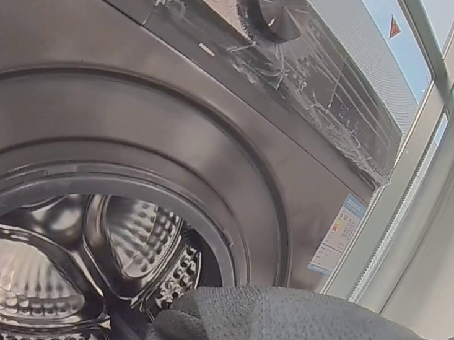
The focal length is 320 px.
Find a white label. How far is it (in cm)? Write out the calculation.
Location: (340, 234)
Edges: (319, 272), (359, 200)
Apparent span = sqrt((359 - 319)^2 + (272 - 200)^2) = 82 px
True span ≈ 11.0 cm
Distance = focal length * true span / apparent span = 320 * 11.0 / 82 = 42.9 cm
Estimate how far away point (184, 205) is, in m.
0.269
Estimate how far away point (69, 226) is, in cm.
48.9
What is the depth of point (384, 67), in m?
1.667
